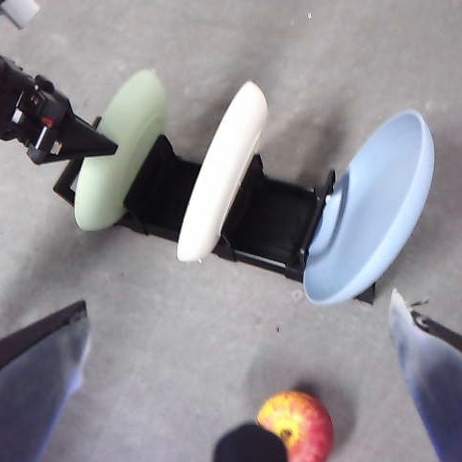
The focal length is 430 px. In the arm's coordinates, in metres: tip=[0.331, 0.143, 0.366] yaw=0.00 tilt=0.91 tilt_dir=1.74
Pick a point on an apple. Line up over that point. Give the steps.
Apple: at (296, 423)
Going straight down, the gripper lands at: (311, 419)
Error right in the picture: about -0.012 m
Error up in the picture: about -0.004 m
Picture right, in the arm's axes = (cos(yaw), sin(yaw)) = (cos(0.00), sin(0.00)) = (1.000, 0.000)
Picture up, in the arm's axes = (-sin(yaw), cos(yaw)) = (0.000, 1.000)
Move = error right * picture right + error up * picture up = -0.012 * (1.000, 0.000) + (-0.004) * (0.000, 1.000) = (-0.012, -0.004) m
New position = tip + move = (0.331, 0.143) + (-0.012, -0.004) = (0.319, 0.139) m
Length of the move = sqrt((-0.012)^2 + (-0.004)^2) = 0.013 m
Already lined up (within 0.02 m)? 0.013 < 0.02, so yes
